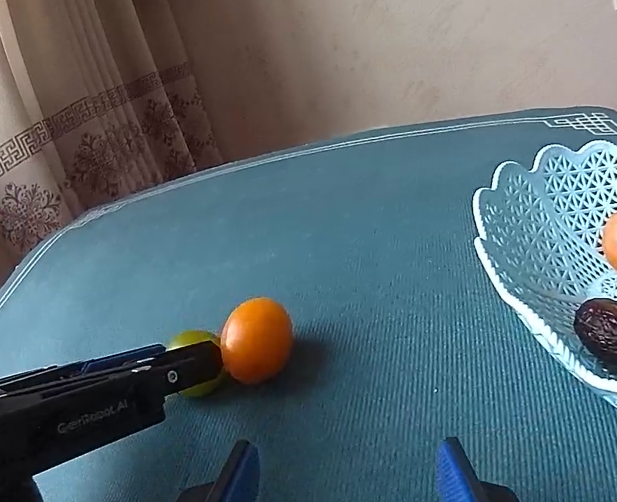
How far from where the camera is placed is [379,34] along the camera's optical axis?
127.9 centimetres

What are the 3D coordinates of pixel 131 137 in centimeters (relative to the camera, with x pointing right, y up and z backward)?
(-44.0, 29.8, -99.1)

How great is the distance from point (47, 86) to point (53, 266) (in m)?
0.488

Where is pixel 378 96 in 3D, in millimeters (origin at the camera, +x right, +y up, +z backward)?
(224, 535, -1386)

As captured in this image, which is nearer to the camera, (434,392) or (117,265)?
(434,392)

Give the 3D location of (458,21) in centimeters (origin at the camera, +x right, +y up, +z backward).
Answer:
(45.7, 77.8, -121.0)

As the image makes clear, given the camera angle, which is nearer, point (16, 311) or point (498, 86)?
point (16, 311)

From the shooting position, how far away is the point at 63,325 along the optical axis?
13.14 inches

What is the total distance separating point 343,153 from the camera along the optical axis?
0.478 metres

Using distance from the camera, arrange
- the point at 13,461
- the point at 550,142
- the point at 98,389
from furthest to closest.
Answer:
1. the point at 550,142
2. the point at 98,389
3. the point at 13,461

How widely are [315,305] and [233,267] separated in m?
0.093

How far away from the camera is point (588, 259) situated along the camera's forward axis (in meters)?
0.203

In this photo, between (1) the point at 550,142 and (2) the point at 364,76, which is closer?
(1) the point at 550,142

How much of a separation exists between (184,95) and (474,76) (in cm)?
95.9

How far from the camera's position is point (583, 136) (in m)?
0.372

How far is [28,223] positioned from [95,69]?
41.1 centimetres

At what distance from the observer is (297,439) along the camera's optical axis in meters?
0.177

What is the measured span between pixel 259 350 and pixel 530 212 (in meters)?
0.155

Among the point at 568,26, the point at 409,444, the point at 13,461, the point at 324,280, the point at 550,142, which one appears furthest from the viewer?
the point at 568,26

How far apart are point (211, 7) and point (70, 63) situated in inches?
29.22

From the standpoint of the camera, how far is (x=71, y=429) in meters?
0.110

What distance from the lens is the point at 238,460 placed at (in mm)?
99

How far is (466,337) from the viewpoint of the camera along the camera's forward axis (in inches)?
7.83
